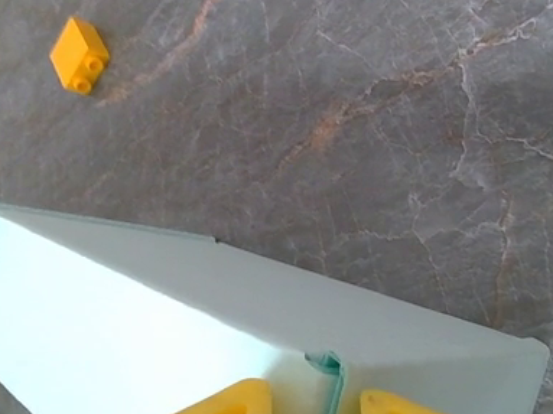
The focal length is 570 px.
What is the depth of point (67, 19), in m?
0.352
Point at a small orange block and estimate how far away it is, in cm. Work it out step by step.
Location: (80, 55)
Opposite edges: (64, 87), (94, 28)
Size in the image = √((94 - 64)² + (87 - 28)²) = 66 px
Actual size ≈ 3.9 cm
Distance = focal length · actual size / size in the image = 570 · 3.9 / 66 = 33.7 cm
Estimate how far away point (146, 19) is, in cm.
29.6
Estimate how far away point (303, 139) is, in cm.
21.7
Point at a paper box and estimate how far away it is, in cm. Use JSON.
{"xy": [109, 325], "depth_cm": 12.4}
